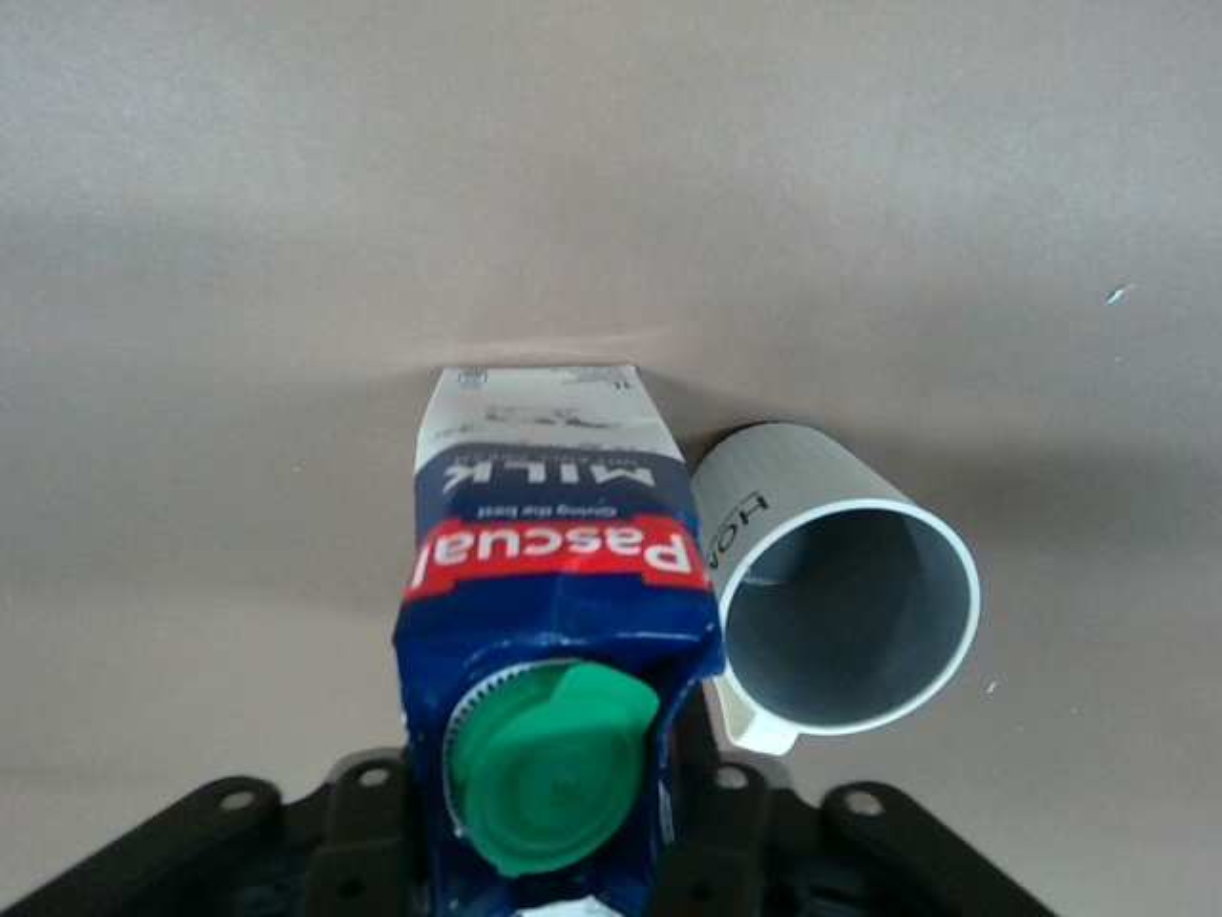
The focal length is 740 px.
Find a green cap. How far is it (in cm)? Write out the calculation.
Position in the image: (545, 772)
Edge pixels: (522, 873), (567, 666)
Size in pixels = √((567 - 522)² + (873 - 666)²) = 212 px
Actual size ≈ 3.3 cm
Depth = focal length · actual size / size in pixels = 740 · 3.3 / 212 = 11.5 cm
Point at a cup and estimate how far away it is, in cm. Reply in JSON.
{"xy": [846, 587], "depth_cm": 28.7}
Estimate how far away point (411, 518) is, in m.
0.306
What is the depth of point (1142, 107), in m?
0.269
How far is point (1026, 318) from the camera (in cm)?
29.1
